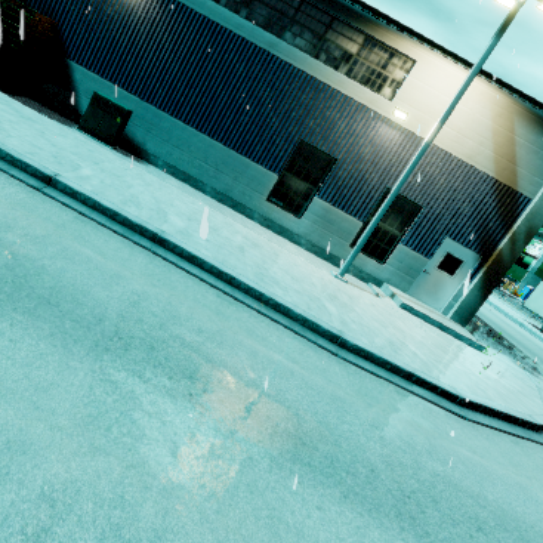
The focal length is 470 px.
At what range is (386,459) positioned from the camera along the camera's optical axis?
22.5ft

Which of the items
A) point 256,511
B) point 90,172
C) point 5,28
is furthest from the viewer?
point 5,28

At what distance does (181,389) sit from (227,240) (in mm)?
6599

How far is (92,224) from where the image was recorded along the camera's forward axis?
26.7ft

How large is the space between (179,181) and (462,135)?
32.3ft

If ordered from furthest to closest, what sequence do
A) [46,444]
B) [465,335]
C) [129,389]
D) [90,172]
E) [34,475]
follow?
[465,335], [90,172], [129,389], [46,444], [34,475]

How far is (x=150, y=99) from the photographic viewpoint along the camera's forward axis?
52.1 ft

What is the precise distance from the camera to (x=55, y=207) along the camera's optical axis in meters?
7.80

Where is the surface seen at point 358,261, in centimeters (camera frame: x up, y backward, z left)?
(47, -1821, -304)

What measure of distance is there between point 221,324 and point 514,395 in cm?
978

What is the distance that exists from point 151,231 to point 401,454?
5.46 meters

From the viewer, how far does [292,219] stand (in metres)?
17.6

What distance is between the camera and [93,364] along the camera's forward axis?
472 cm

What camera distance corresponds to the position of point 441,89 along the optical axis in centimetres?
1658

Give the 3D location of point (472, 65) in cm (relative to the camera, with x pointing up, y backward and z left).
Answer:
(682, -1628, -644)

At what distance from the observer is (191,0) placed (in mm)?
15040

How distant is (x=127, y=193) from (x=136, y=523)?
26.4 feet

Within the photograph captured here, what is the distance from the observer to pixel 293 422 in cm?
621

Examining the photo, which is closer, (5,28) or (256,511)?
(256,511)

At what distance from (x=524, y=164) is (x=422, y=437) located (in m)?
12.7

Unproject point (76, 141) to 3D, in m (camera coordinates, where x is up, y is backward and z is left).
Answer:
(3.62, -12.16, 5.42)

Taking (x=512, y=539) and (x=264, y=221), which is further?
(x=264, y=221)
